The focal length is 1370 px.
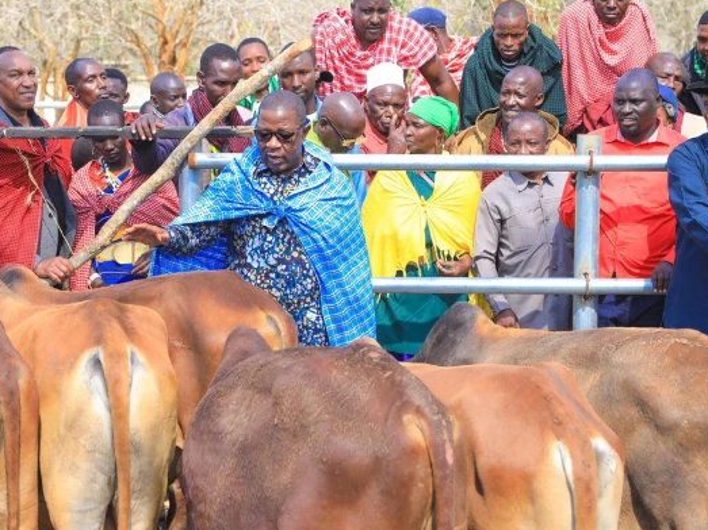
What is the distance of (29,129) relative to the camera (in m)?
6.84

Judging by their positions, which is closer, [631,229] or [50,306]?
[50,306]

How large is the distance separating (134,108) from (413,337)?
7.48m

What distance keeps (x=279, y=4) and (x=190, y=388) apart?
17.9m

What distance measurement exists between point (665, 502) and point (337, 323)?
1.84 m

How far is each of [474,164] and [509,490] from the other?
8.16 feet

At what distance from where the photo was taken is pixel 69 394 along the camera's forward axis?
5.29m

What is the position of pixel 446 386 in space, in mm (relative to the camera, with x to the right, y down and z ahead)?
(318, 420, 4758)

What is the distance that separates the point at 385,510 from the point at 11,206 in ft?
11.9

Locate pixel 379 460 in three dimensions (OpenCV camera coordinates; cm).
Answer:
(8, 59, 411)

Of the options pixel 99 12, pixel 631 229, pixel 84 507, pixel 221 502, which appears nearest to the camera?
pixel 221 502

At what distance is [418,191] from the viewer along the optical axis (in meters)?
7.31

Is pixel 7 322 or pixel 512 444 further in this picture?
pixel 7 322

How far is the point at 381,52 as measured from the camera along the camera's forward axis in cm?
874

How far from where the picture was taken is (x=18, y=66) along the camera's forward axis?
7.57m

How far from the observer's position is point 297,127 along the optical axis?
6178 millimetres

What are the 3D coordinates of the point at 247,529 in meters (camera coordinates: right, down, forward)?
(-0.34, 0.85, 4.38)

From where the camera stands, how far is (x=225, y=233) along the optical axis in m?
6.49

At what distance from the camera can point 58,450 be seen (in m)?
5.30

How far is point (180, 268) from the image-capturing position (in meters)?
6.60

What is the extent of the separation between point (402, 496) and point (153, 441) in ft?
5.00

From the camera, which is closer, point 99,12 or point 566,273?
point 566,273

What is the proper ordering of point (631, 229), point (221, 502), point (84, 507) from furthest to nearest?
point (631, 229), point (84, 507), point (221, 502)
